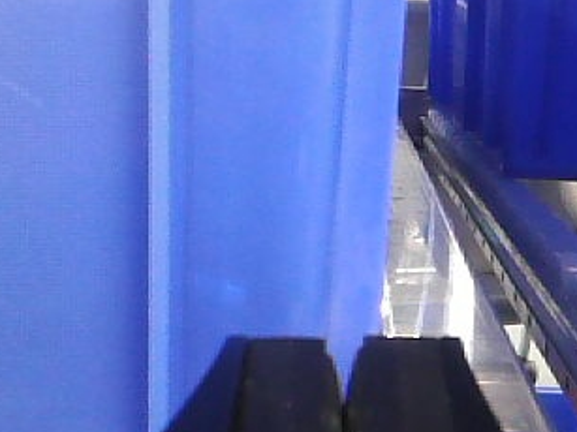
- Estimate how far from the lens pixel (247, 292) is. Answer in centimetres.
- approx. 19.2 cm
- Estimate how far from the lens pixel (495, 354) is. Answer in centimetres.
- approx. 35.2 cm
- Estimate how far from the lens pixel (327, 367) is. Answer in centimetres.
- approx. 10.2 cm
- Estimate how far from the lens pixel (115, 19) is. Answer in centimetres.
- approx. 17.1 cm
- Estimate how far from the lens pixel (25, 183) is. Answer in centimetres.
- approx. 18.4 cm
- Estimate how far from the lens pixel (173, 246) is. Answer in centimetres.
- approx. 18.2 cm
